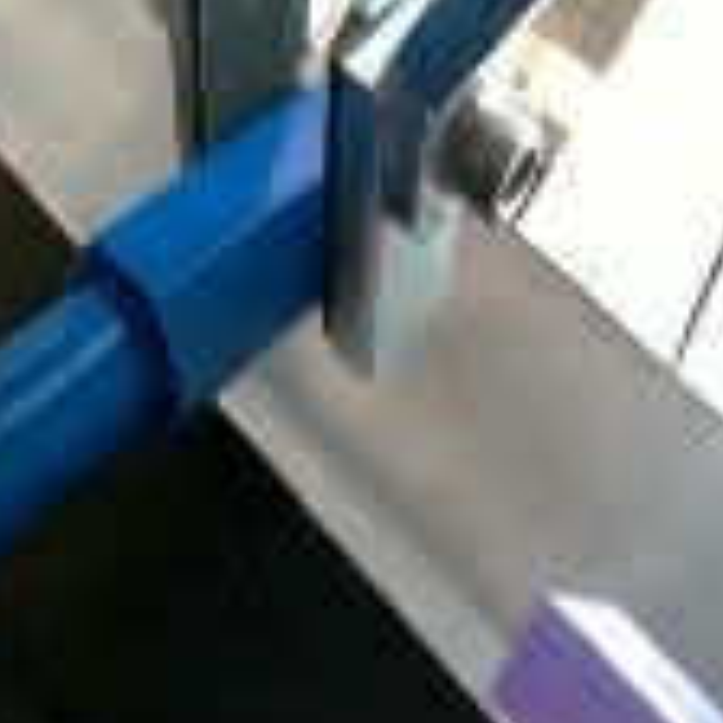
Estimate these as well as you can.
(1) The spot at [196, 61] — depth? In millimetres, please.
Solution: 140 millimetres
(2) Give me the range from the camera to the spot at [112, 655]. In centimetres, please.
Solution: 14.2 centimetres
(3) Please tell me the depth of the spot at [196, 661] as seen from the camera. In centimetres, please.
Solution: 13.8 centimetres
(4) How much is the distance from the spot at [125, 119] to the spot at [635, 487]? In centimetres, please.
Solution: 30.1 centimetres
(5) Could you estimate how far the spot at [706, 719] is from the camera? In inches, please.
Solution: 13.8 inches
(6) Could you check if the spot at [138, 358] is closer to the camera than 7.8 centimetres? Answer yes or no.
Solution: no
